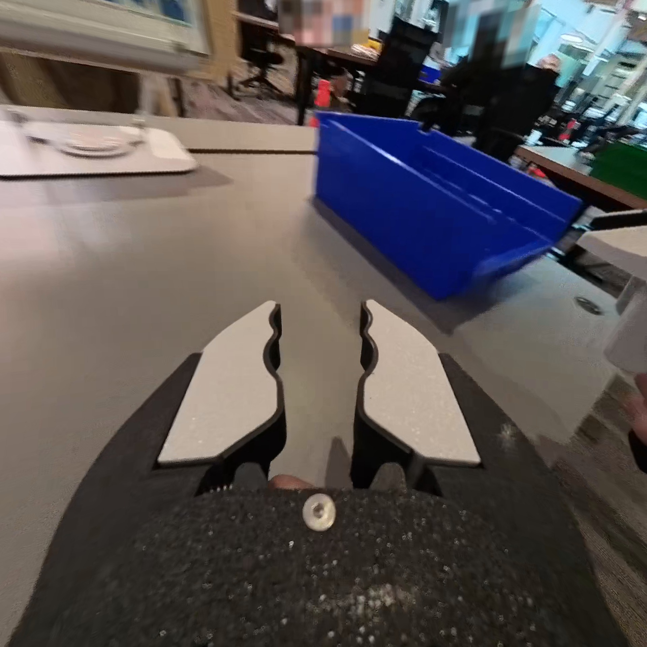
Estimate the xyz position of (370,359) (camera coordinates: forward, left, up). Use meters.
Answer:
(0.095, -0.016, -0.013)

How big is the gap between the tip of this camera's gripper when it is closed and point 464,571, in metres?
0.11

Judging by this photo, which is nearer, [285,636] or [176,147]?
[285,636]

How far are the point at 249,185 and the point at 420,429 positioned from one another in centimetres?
42.7

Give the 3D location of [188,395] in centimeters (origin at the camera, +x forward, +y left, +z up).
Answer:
(7.7, 3.8, -2.0)

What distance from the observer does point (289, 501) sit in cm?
5.1

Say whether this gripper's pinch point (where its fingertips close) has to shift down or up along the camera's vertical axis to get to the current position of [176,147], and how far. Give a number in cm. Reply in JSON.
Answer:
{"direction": "up", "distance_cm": 26.7}

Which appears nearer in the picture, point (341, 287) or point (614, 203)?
point (341, 287)

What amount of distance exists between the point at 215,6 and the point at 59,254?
0.32 meters

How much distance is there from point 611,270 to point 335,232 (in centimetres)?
311.7

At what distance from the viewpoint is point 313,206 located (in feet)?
1.31

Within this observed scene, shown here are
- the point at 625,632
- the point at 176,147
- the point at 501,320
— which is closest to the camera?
the point at 501,320

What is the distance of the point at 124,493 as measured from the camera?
2.17 inches

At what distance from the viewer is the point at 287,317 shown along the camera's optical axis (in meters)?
0.24

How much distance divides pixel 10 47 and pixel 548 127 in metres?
5.20

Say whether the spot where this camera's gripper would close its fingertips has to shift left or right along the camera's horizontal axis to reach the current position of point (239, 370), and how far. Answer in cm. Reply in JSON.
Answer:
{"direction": "left", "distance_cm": 2.5}

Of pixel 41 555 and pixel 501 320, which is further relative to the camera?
pixel 501 320

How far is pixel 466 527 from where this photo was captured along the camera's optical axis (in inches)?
1.85

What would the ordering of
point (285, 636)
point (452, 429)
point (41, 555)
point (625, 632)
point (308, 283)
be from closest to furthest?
point (285, 636) < point (452, 429) < point (41, 555) < point (308, 283) < point (625, 632)

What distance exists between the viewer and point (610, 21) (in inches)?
171.33

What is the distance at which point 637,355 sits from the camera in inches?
5.08

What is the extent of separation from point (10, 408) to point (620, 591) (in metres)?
1.42

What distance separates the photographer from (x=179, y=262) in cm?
26.3

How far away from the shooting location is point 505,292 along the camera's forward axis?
0.35 meters

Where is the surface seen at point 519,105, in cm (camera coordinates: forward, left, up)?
(172.4, -124.2, 138.1)

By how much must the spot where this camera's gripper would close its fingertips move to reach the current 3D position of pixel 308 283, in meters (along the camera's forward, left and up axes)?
(0.138, 0.015, 0.032)

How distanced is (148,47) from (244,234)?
0.629 feet
